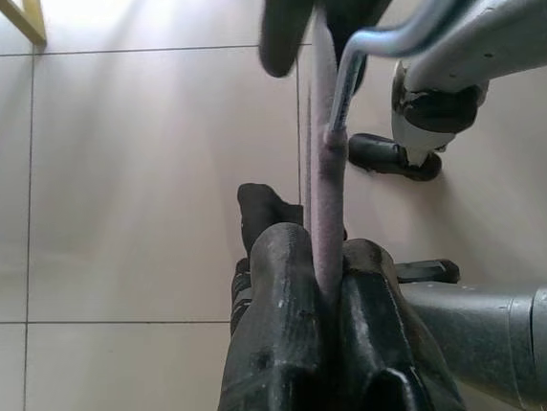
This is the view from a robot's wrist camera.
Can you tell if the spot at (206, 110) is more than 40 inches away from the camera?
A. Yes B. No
B.
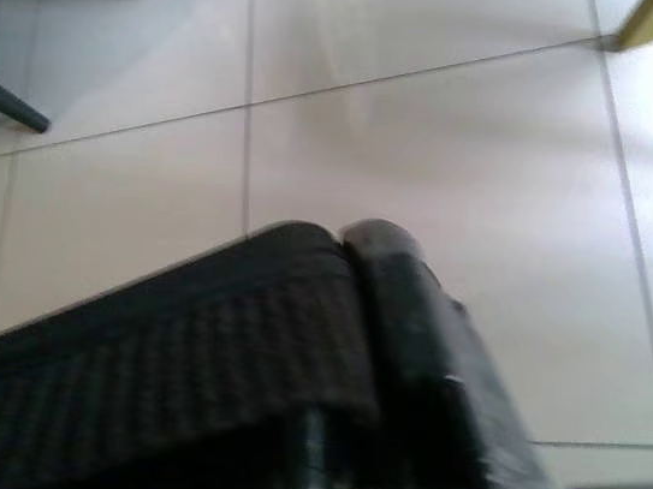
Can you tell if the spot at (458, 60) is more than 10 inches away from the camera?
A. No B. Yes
B.
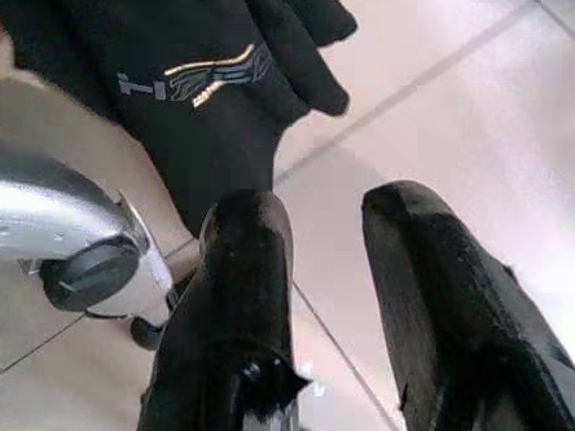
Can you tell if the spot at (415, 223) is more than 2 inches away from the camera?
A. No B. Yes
B.
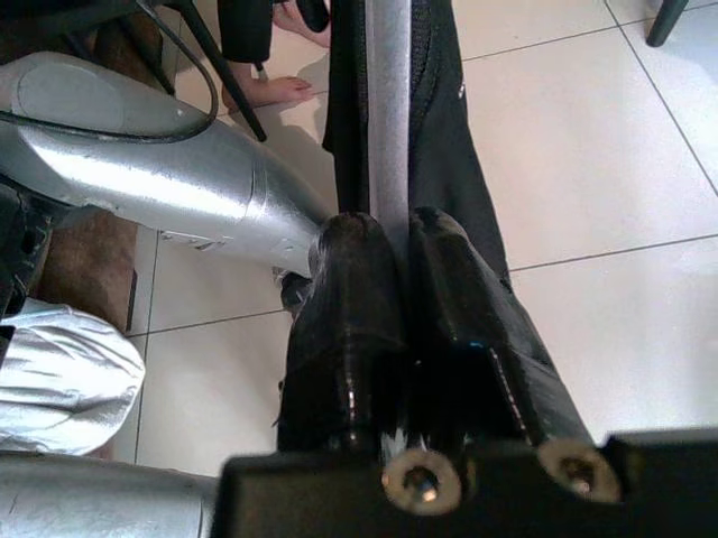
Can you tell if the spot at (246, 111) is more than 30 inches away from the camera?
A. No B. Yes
B.
